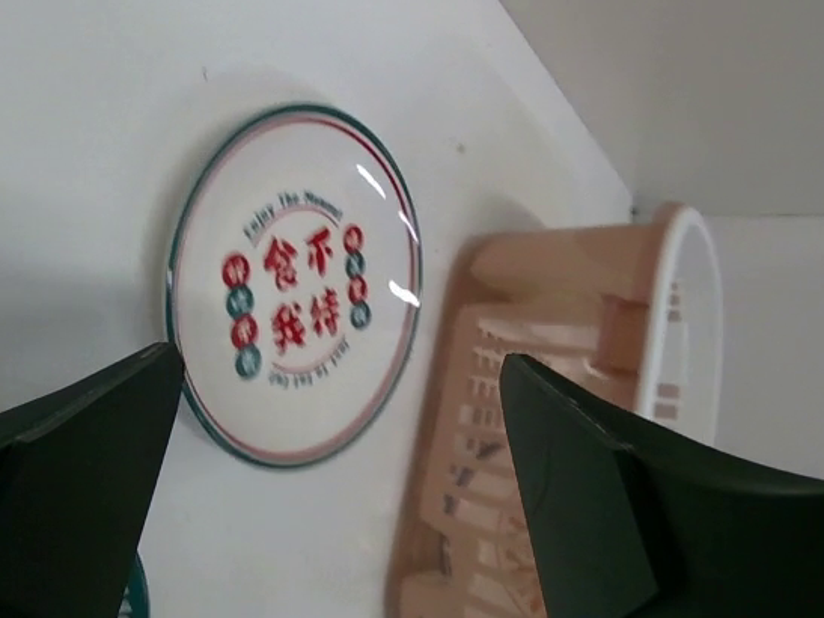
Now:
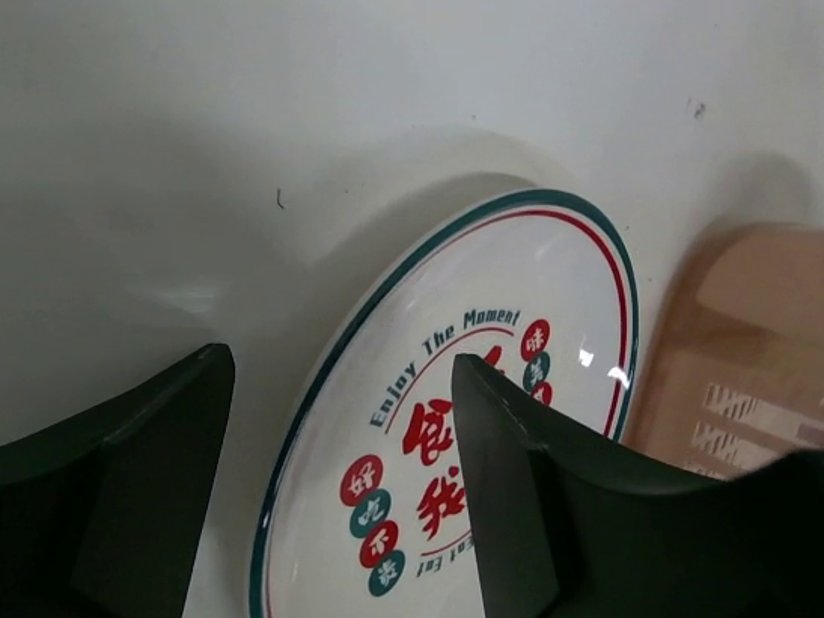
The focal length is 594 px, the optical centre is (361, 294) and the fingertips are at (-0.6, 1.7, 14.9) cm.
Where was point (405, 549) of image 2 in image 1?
[262, 351]
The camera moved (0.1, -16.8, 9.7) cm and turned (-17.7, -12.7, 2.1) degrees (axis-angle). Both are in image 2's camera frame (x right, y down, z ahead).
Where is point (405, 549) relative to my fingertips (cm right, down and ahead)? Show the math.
Match in image 1: (262, 351)
Lens distortion: small
Without the rotation = (262, 351) rotated by (17.7, 12.7, -2.1) degrees = (394, 166)
Shift in y = 166 - 549 = -383 px
Pixels from centre = 166 - 294 = -128 px
Depth = (focal length * move down - pixels from centre * move ahead) / shift = (594 * (-16.8) - (-128) * 9.7) / (-383) = (-9979.2 - (-1241.6)) / (-383) = -8737.6 / (-383) = 22.8 cm
Right of the camera = (x - centre x) * depth / focal length = (405 - 361) * 22.8 / 594 = 1.7 cm
Down from the camera = (y - centre y) * depth / focal length = (549 - 294) * 22.8 / 594 = 9.8 cm
From the fingertips = (right, down, depth) - fingertips = (1.7, 9.8, 22.8) - (-0.6, 1.7, 14.9) = (2.3, 8.1, 7.9) cm
Is that point where the fingertips would close? no
